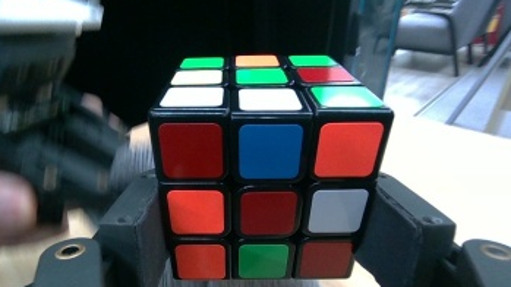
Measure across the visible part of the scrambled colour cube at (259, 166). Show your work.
Physical size ≈ 5.5 cm
Opposite edges: (155, 166), (378, 166)
Size in pixels = 378 − 155 = 223 px
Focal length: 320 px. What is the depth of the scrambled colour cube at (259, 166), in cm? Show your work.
Depth = focal length × physical size ÷ size in pixels = 320 × 5.5 ÷ 223 = 7.9 cm
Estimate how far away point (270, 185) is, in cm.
8.2
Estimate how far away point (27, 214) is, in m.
0.150
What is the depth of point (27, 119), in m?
0.161
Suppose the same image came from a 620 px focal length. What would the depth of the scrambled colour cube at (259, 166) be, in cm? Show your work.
Depth = focal length × physical size ÷ size in pixels = 620 × 5.5 ÷ 223 = 15.3 cm
